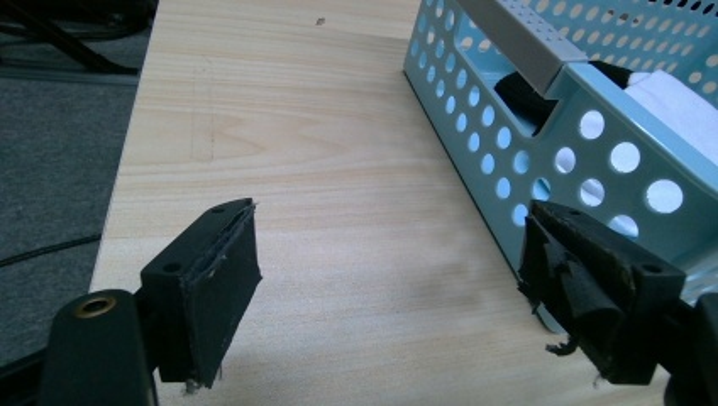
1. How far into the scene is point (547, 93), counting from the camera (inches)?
4.8
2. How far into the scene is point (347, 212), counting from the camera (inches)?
6.6
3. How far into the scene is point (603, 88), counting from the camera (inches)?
4.2
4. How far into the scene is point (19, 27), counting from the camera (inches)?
45.5
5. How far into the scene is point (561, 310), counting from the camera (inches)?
3.2
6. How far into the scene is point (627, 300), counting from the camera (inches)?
2.5
